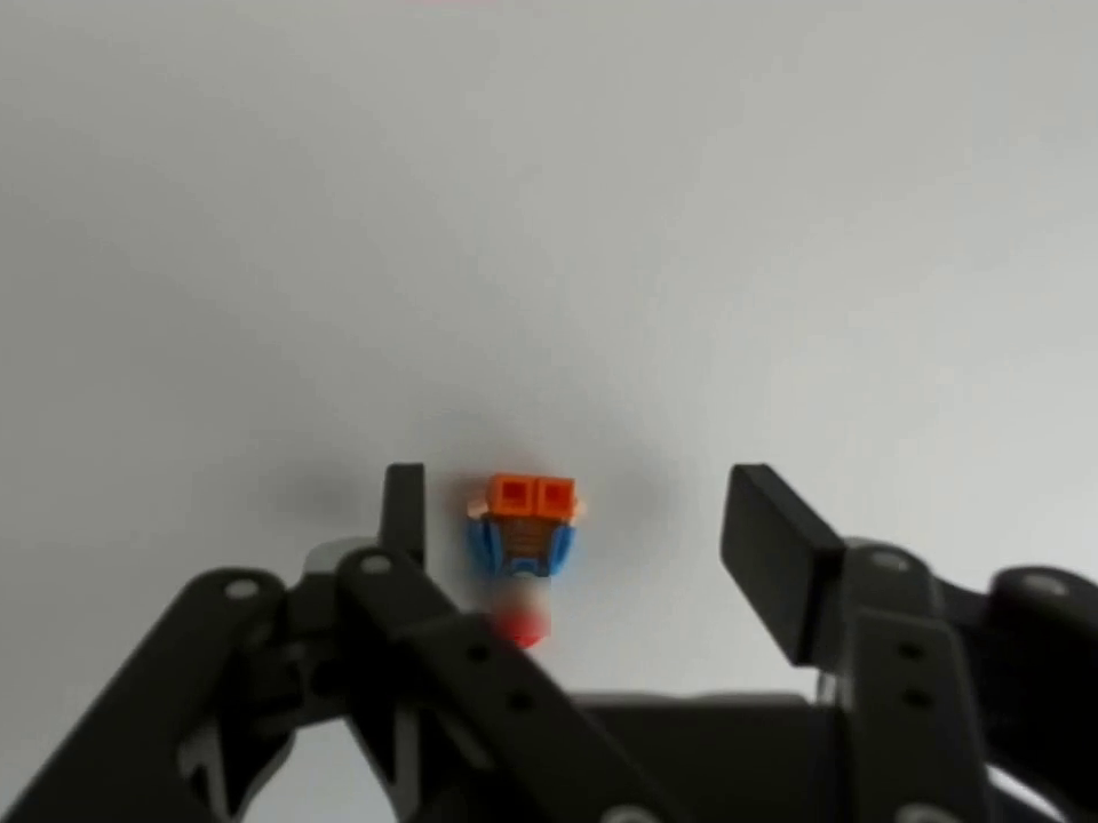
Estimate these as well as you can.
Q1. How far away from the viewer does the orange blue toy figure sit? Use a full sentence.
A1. The photo places the orange blue toy figure at a depth of 17.1 cm.

